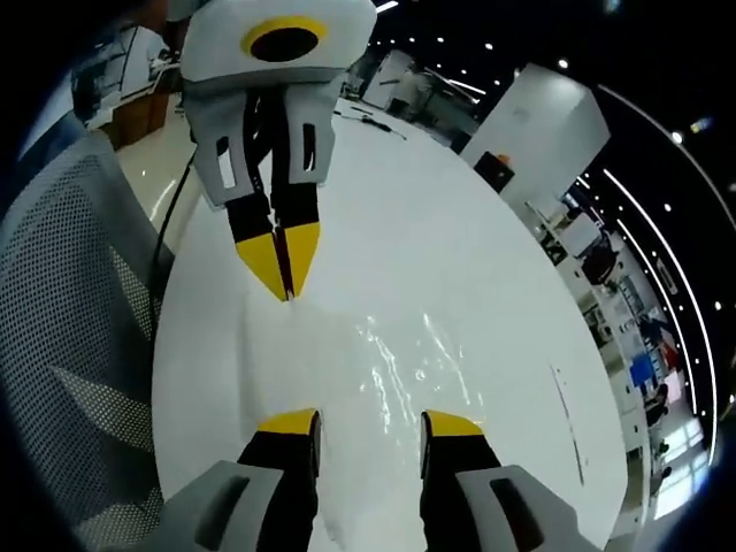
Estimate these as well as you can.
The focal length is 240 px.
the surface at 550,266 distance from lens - 842 mm
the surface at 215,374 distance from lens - 152 mm
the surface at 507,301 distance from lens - 431 mm
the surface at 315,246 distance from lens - 139 mm
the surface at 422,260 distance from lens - 365 mm
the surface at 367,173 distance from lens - 473 mm
